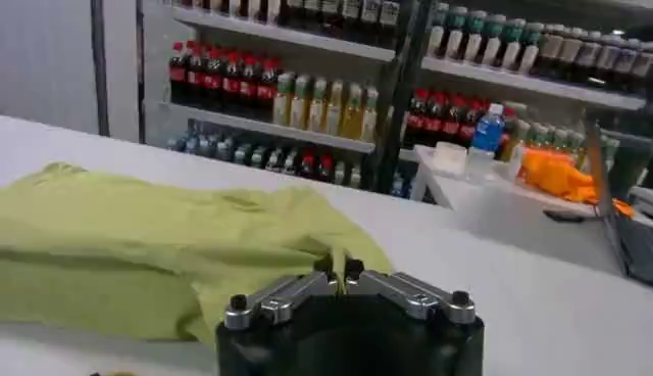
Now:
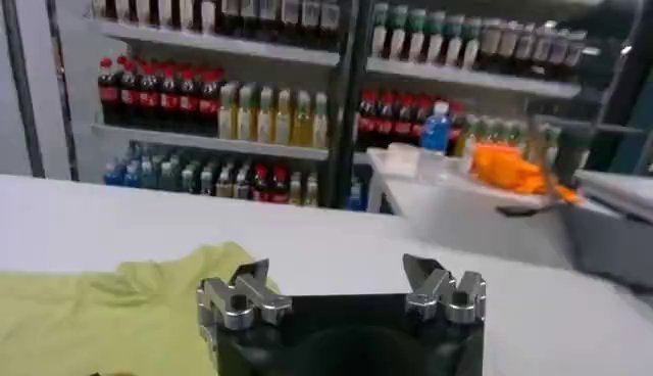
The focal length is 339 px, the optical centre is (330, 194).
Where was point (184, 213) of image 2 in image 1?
[252, 184]
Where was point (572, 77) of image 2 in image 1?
[639, 88]
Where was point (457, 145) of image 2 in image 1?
[505, 149]
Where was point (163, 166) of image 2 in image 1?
[218, 145]
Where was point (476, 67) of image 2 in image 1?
[534, 72]
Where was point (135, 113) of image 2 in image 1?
[199, 94]
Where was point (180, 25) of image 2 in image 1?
[247, 14]
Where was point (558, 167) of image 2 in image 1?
[611, 181]
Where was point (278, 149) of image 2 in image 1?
[326, 139]
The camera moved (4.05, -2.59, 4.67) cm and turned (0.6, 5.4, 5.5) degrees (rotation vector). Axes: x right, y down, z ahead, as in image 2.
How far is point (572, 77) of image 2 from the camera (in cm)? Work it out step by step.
Match in image 1: (639, 88)
Lens distortion: small
Corrected for the turn = (639, 88) rotated by (-0.6, -5.4, -5.5) degrees = (574, 74)
Parallax in y = 74 - 77 = -3 px, too small to triangulate
Depth by eye ≈ 135.9 cm
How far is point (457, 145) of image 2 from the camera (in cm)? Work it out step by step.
Match in image 1: (505, 149)
Lens distortion: small
Corrected for the turn = (505, 149) rotated by (-0.6, -5.4, -5.5) degrees = (461, 140)
Parallax in y = 140 - 145 = -5 px, too small to triangulate
Depth by eye ≈ 138.4 cm
